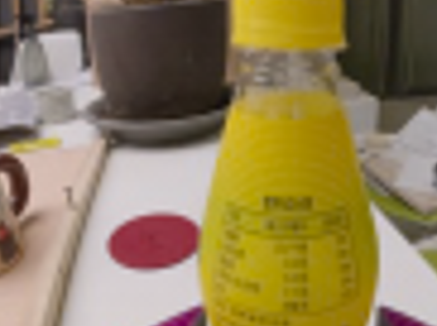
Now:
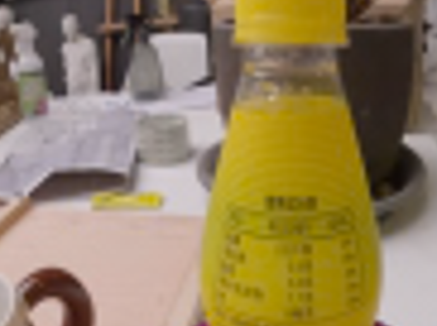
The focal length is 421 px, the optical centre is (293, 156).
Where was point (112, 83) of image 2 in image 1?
[0, 82]
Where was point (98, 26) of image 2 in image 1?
out of view
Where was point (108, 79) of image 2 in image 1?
out of view
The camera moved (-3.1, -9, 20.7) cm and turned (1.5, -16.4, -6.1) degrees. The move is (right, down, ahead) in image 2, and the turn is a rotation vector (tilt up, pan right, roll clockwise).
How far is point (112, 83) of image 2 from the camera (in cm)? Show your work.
Same point in image 1: (0, 82)
Lens distortion: too large to triangulate
Estimated depth ≈ 249.3 cm
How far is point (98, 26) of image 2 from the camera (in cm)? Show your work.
Same point in image 1: out of view, so can't triangulate
Estimated depth ≈ 235.6 cm
